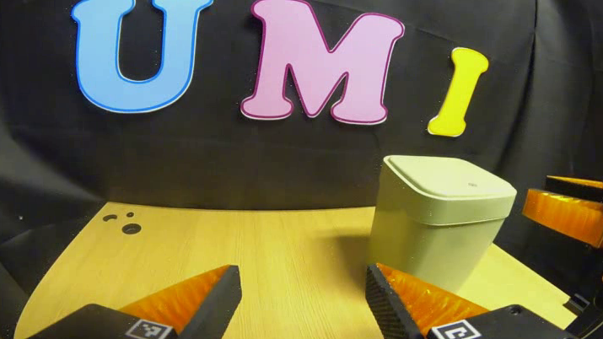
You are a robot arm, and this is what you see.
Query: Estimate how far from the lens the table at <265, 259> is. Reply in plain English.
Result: Around 0.569 m.
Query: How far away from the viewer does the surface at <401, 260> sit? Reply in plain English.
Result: Maybe 0.395 m.
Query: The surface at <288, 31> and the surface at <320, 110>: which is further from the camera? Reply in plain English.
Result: The surface at <320, 110>, it's more distant.
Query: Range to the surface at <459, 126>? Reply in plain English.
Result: About 0.680 m.
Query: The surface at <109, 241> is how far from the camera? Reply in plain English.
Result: Close to 0.525 m.
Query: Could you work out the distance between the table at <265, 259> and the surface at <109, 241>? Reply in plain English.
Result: Close to 0.396 m.
